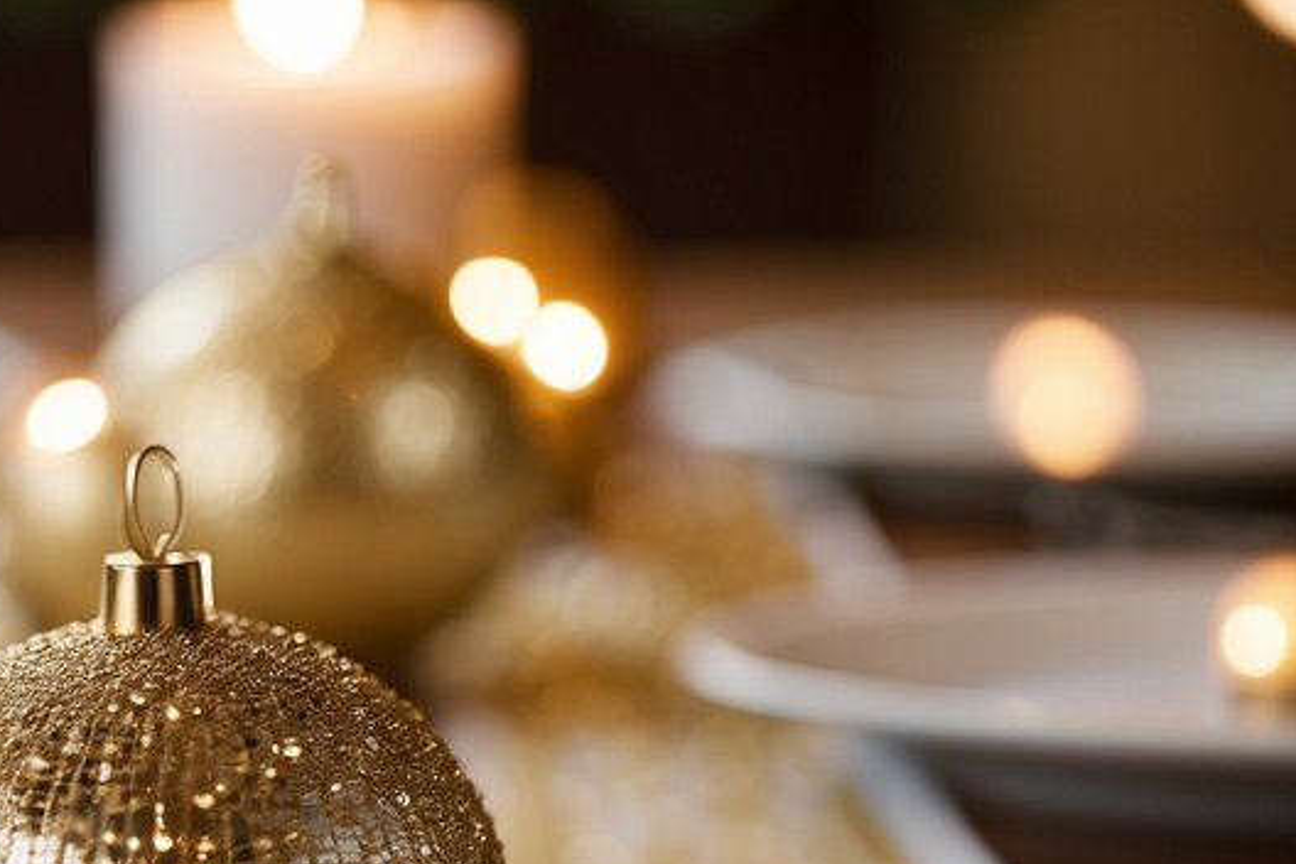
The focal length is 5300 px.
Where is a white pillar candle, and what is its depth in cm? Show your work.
Pixel: (295, 109)
Opposite edges: (101, 153), (526, 60)
Size in pixels = √((526 - 101)² + (153 - 60)²) = 435 px
Physical size ≈ 9.0 cm
Depth = focal length × physical size / size in pixels = 5300 × 9.0 / 435 = 109.7 cm
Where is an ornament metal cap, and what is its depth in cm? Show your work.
Pixel: (155, 560)
Opposite edges: (150, 445), (158, 629)
Size in pixels = √((158 - 150)² + (629 - 445)²) = 184 px
Physical size ≈ 2.4 cm
Depth = focal length × physical size / size in pixels = 5300 × 2.4 / 184 = 69.1 cm
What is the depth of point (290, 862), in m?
0.68
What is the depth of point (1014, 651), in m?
0.94
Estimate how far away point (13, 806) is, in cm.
68.0
